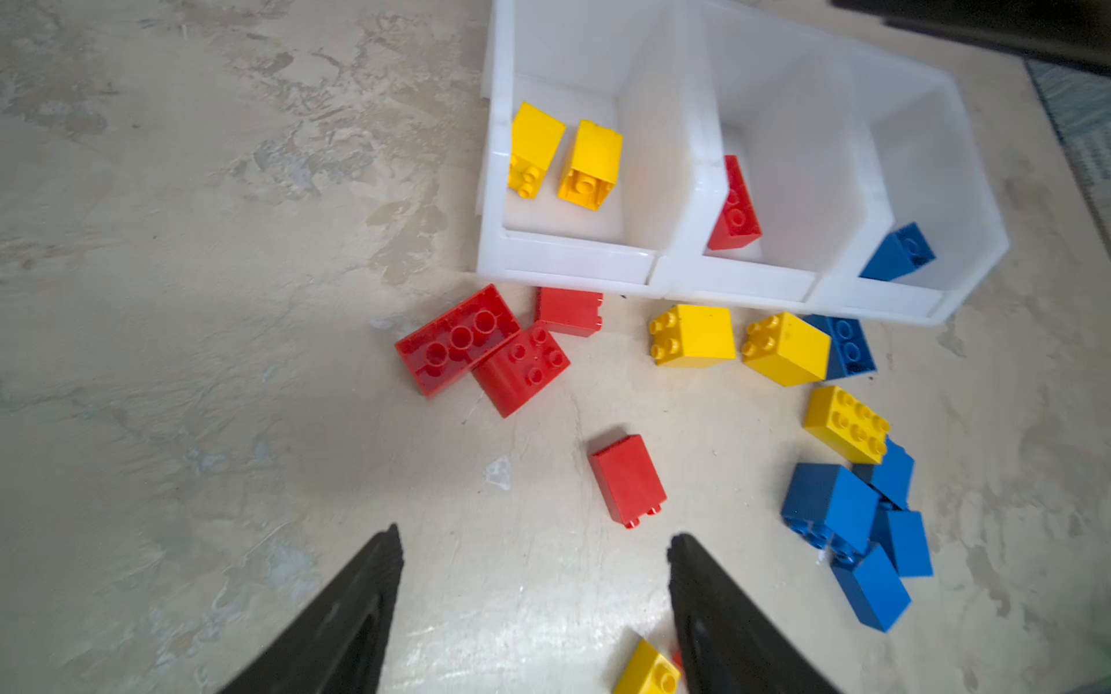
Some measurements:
To grasp the blue brick located at (869, 582), what opening width is needed? (Unit: m) A rough figure will do. Number only. 0.03
the depth at the yellow brick located at (784, 350)? (Unit: m) A rough figure will do. Number only. 0.25
